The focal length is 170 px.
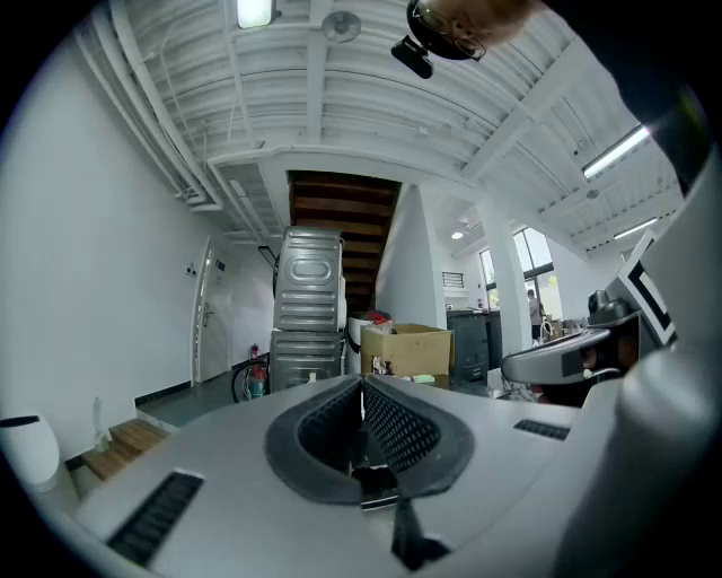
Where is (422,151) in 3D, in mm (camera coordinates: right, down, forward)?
(646, -1461, 1446)

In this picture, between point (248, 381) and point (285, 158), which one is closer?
point (285, 158)

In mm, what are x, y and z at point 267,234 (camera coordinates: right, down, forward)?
(-1543, -930, 2543)

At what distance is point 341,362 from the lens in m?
1.164

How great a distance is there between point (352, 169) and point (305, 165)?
46.1cm

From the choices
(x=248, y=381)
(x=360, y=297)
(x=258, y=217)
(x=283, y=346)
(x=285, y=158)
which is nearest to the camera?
(x=283, y=346)

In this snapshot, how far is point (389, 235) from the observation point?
2287mm

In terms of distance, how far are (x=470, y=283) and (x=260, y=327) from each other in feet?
19.541

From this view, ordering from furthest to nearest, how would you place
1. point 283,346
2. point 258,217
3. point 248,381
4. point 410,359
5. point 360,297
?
point 360,297
point 258,217
point 248,381
point 283,346
point 410,359

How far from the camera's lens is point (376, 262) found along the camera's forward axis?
8.353 ft

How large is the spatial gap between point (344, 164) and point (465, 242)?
13.404 ft

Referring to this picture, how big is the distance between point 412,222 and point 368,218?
1.911ft

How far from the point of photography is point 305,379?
3.557 ft

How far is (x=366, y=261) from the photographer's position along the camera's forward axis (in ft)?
8.359

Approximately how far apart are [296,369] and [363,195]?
1.919 meters

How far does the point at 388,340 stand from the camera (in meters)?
0.983

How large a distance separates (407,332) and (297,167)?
184.3 cm

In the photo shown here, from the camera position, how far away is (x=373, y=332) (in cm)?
111.6

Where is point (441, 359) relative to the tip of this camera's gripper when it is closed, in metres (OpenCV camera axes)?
(0.535, 0.415, 0.931)

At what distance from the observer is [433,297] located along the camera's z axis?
139.1 cm

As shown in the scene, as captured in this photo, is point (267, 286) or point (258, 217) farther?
point (267, 286)

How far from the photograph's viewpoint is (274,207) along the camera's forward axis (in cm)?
192.5

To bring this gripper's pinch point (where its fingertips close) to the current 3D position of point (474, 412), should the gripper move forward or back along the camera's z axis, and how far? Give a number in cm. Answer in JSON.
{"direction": "back", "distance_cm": 6.0}

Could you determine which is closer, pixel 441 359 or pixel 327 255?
pixel 441 359

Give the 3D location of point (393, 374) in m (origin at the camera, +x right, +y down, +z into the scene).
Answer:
(0.179, 0.472, 0.889)

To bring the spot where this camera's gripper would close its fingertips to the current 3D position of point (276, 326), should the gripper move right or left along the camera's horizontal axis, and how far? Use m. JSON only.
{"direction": "left", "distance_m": 0.604}

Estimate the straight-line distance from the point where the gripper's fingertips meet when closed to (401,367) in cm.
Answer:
99.1
